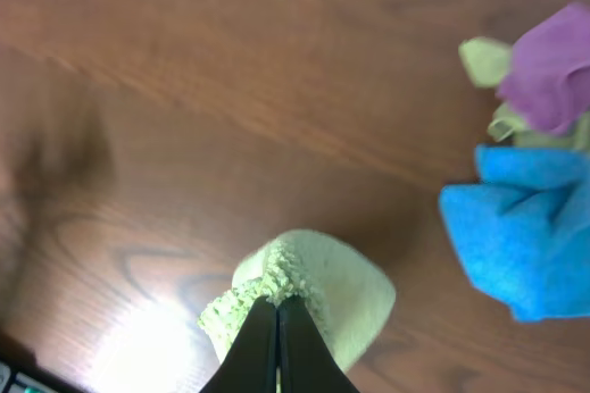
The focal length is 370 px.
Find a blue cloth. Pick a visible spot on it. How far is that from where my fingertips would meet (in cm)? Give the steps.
Where the fingertips would meet: pixel (272, 322), depth ~ 9.5 cm
Blue cloth: pixel (524, 218), depth ~ 38.7 cm
Forward = object depth - fingertip depth = 38.7 - 9.5 = 29.2 cm
Right of the fingertips ~ 26.7 cm
Down from the fingertips ~ -0.1 cm
Straight-line distance = sqrt(forward**2 + right**2 + down**2) = sqrt(29.2**2 + 26.7**2 + (-0.1)**2) = 39.6 cm
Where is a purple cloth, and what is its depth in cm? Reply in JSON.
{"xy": [575, 57], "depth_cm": 38.6}
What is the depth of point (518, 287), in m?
0.380
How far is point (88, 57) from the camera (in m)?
0.563
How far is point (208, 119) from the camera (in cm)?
51.6
